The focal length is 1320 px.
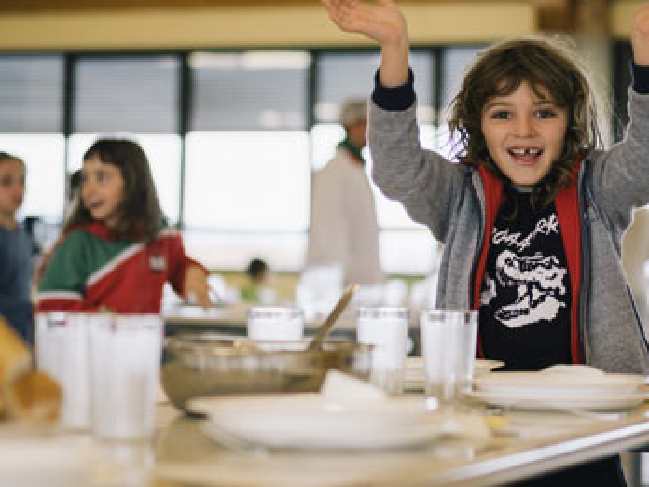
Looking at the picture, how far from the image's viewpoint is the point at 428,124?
392 inches

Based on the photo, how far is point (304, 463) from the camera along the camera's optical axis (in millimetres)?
1086

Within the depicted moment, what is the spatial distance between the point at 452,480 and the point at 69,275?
308 cm

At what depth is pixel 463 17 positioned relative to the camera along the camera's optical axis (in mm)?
9821

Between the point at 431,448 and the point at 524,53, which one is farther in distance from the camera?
the point at 524,53

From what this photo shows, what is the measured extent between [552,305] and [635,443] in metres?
0.63

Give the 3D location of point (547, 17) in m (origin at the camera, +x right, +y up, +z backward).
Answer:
(1.59, 1.61, -9.42)

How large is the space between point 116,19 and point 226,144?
4.46 feet

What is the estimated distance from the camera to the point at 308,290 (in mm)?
5112

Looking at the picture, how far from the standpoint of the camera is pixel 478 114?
2.25 m

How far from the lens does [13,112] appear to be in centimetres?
1102

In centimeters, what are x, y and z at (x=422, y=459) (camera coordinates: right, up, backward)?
(8, -18, -112)

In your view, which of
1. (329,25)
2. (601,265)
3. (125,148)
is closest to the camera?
(601,265)

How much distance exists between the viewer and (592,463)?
2000 millimetres

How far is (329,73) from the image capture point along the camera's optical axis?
10276mm

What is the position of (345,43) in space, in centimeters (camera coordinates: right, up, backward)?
(17, 154, -1017)

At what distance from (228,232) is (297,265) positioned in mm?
619

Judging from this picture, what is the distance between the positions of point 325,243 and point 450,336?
3.78 meters

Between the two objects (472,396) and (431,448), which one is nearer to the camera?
(431,448)

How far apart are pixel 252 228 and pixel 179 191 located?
0.66 metres

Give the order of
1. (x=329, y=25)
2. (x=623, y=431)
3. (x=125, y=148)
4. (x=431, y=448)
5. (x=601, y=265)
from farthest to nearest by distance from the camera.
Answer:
(x=329, y=25) → (x=125, y=148) → (x=601, y=265) → (x=623, y=431) → (x=431, y=448)

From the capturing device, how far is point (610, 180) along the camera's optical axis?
2098 mm

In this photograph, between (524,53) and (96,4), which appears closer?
(524,53)
